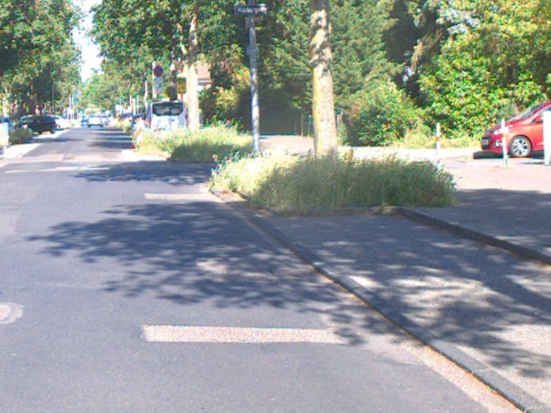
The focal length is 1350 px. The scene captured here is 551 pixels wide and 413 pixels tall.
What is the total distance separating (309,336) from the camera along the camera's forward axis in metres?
9.74

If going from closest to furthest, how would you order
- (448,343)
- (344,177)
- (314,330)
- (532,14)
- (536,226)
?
(448,343) < (314,330) < (536,226) < (344,177) < (532,14)

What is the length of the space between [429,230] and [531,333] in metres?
7.50

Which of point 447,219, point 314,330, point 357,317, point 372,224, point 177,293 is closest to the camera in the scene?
point 314,330

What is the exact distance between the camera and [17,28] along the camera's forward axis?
216ft

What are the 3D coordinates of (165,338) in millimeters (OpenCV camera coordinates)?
(-771, 879, 9508)

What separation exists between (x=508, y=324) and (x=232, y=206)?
42.4 feet

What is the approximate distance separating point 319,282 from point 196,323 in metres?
2.86

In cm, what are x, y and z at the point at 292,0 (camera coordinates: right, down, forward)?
(63, -751, 5156)

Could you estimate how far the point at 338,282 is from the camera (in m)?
12.7

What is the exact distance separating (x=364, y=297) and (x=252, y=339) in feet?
8.47

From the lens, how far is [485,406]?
7473 millimetres

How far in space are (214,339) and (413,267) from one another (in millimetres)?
4452

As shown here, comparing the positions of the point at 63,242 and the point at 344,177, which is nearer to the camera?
the point at 63,242

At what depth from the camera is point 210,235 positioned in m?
17.5

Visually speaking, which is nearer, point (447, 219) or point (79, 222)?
point (447, 219)

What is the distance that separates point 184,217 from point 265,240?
3403mm

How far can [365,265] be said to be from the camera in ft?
45.1

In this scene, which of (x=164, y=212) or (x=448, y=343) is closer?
(x=448, y=343)

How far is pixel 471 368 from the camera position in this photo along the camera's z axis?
335 inches

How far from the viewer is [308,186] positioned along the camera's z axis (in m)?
20.6

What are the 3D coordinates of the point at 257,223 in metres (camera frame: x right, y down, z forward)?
(-0.26, 0.23, 19.32)

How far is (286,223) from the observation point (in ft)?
61.6
